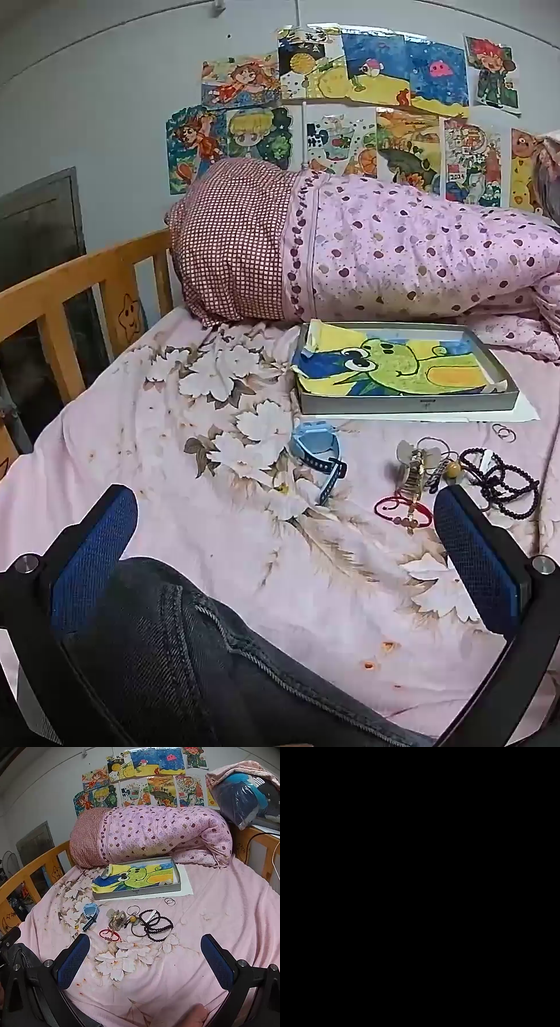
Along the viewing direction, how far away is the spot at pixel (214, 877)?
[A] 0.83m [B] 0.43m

B

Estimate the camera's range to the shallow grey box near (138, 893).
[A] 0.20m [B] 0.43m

B

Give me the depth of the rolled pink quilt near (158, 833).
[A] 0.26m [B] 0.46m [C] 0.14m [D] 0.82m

B

